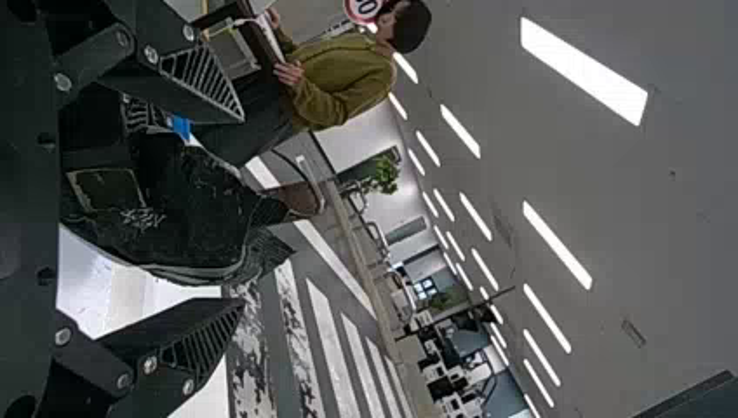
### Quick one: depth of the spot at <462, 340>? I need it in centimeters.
815.4 cm.

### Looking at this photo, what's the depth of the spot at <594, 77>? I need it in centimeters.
252.5 cm.

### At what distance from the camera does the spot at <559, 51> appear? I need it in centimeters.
274.5 cm.

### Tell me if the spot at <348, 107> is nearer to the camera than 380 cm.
Yes.

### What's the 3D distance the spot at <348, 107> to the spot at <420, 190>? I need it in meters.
7.295 m.

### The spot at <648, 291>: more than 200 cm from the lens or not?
Yes.

